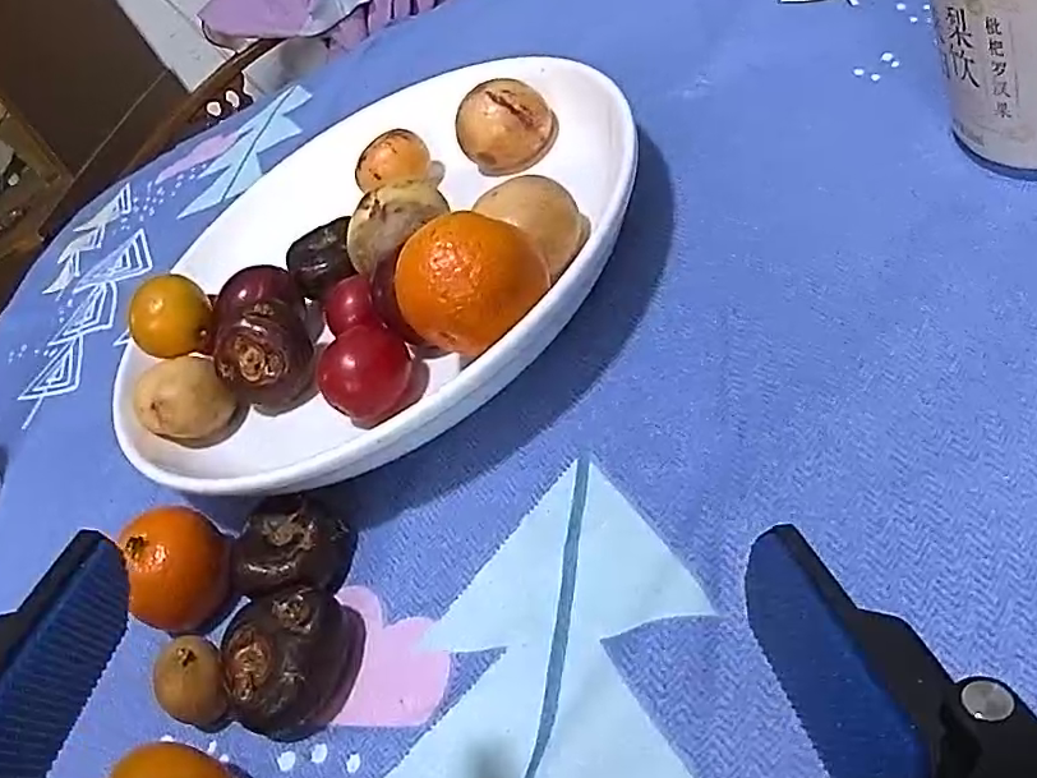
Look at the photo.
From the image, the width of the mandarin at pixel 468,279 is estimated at 44 millimetres.
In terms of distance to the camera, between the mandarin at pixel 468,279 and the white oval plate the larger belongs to the white oval plate.
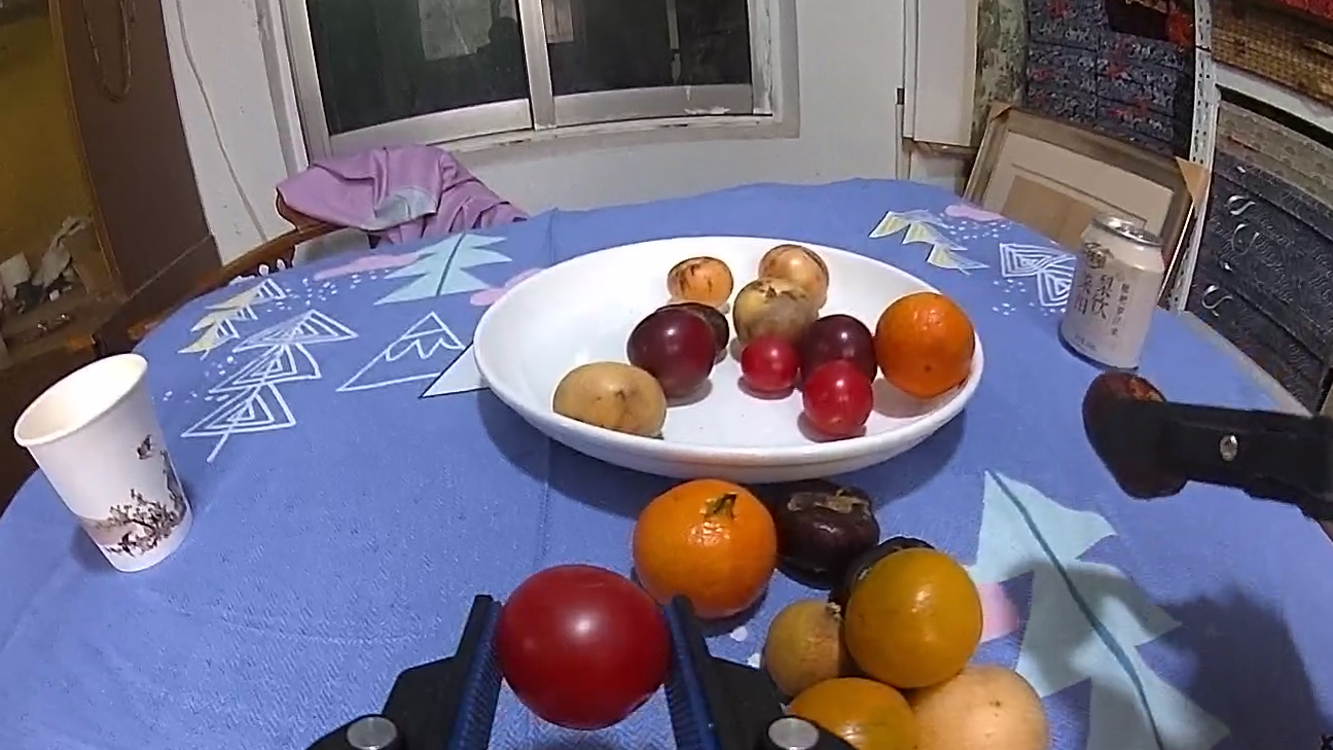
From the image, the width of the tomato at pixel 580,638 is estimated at 29 millimetres.
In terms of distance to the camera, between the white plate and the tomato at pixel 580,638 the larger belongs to the white plate.
